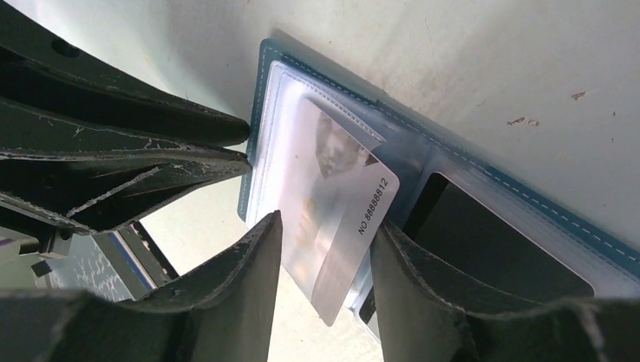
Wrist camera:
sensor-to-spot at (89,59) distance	15.1 centimeters
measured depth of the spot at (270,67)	15.3 centimeters
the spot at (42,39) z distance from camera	14.2 centimeters
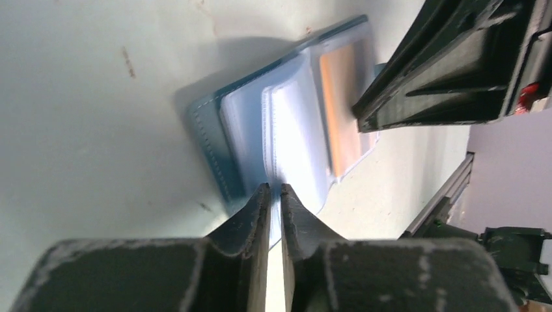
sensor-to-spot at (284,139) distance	13.9 centimeters
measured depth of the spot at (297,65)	14.4 centimeters
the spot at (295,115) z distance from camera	14.2 centimeters
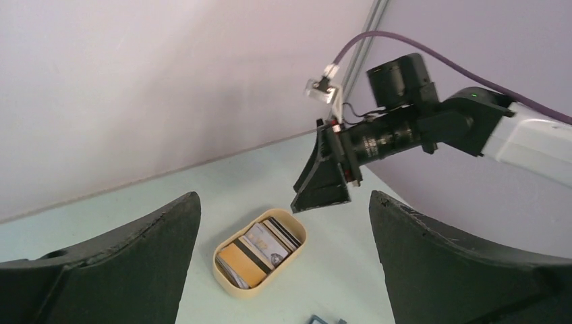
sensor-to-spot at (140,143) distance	56.0 centimeters
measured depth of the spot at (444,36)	65.7 centimeters
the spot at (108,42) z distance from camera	41.5 centimeters
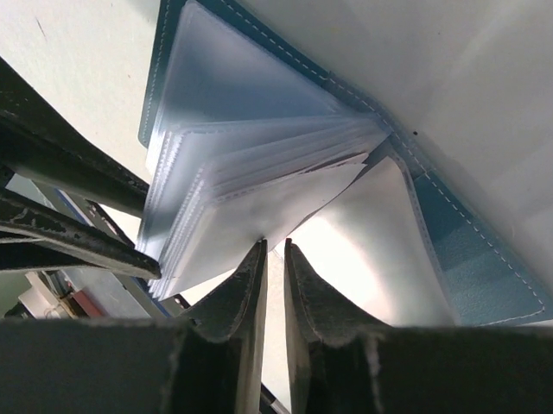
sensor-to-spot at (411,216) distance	12.9 centimeters
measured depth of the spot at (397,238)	13.9 centimeters
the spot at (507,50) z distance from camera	8.6 centimeters
